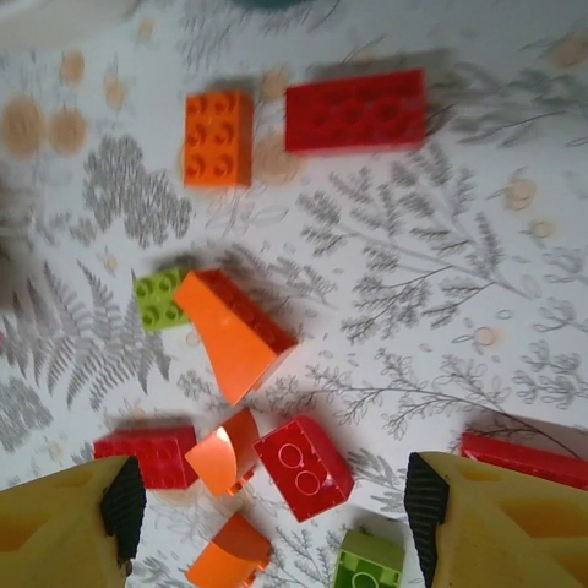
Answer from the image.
<question>When the orange wedge and the long red brick at pixel <354, 110> are slid together sideways, which edge of the long red brick at pixel <354, 110> makes contact, left or right? Format: JSON</question>
<answer>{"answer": "left"}</answer>
<question>Would pushing the orange wedge to the left, as seen from the camera, move it toward the long red brick at pixel <354, 110>? Format: JSON</question>
<answer>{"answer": "no"}</answer>
